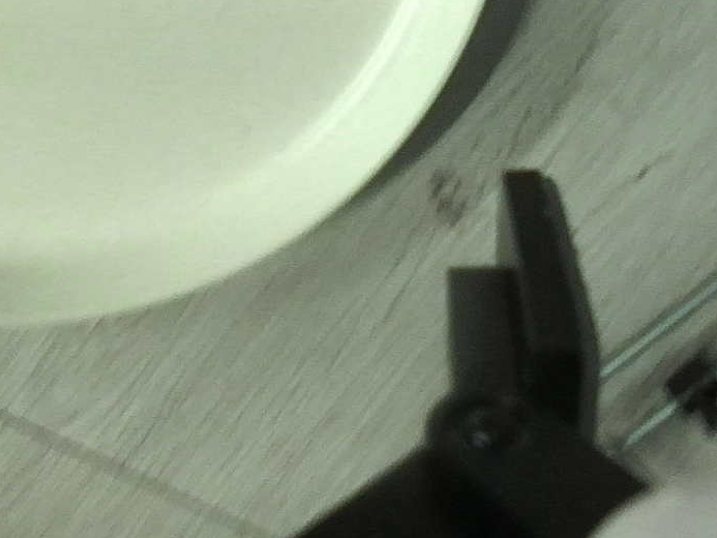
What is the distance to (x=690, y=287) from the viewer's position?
1.175 ft

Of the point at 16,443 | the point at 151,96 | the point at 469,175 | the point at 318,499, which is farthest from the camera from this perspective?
the point at 318,499

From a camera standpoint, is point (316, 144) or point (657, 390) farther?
point (657, 390)

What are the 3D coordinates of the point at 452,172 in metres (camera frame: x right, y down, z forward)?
(0.028, -0.029, 0.329)

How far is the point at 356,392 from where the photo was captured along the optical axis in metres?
0.36

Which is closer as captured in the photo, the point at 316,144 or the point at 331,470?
the point at 316,144

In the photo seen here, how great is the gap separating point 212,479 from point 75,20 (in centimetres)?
15.6

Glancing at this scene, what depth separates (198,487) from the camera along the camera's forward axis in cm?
37.2

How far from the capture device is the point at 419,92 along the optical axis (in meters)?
0.30

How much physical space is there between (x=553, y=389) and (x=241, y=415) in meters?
0.26

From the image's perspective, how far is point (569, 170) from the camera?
0.33m

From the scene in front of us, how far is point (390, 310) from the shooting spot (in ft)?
1.15

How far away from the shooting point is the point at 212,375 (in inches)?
13.88

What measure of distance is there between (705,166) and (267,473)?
0.17m

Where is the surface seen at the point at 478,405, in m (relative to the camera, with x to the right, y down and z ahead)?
(0.012, 0.014, 0.113)

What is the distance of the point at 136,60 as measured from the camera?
0.994ft

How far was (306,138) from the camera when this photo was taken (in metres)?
0.32

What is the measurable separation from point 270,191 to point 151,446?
0.313ft

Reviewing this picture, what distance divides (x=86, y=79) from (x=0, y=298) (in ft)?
0.23

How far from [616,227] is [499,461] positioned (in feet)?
0.82

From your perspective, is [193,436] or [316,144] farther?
[193,436]

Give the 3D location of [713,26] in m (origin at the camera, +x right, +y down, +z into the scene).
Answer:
(0.103, -0.071, 0.317)

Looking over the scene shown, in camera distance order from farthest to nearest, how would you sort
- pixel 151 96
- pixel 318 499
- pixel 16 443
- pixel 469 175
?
pixel 318 499 > pixel 16 443 > pixel 469 175 > pixel 151 96
